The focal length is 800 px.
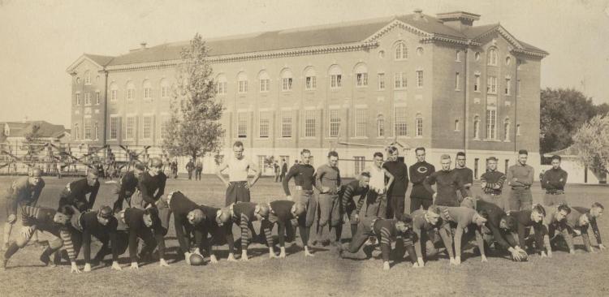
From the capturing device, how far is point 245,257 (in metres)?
15.0

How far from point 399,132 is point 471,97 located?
22.9ft

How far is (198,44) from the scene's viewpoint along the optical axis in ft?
202

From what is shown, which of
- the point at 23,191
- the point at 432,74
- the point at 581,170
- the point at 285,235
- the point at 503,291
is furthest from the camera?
the point at 581,170

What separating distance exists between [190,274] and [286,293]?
220 cm

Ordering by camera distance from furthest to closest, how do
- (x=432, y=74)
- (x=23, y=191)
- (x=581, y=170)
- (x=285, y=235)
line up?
1. (x=581, y=170)
2. (x=432, y=74)
3. (x=285, y=235)
4. (x=23, y=191)

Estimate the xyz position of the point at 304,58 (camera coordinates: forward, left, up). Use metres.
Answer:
(74.06, -0.04, 8.43)

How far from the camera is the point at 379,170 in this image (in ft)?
55.2

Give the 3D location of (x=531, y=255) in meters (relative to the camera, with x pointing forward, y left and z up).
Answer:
(16.44, -4.69, -2.21)

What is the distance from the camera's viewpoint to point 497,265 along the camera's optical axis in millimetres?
14914

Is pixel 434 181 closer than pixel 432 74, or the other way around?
pixel 434 181

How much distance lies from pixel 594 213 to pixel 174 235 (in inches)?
372

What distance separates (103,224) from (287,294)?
3915mm

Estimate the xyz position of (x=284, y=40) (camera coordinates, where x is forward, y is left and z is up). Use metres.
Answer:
(76.12, 1.90, 10.30)

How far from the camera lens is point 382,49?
6881 centimetres

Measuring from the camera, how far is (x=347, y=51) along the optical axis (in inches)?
2795

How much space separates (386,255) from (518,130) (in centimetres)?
6211

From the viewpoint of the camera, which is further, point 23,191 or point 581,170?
point 581,170

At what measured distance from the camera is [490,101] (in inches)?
2771

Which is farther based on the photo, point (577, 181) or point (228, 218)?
point (577, 181)

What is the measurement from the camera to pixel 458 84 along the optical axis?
68062mm

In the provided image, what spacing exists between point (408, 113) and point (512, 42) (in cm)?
1238

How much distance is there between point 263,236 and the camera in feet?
53.7
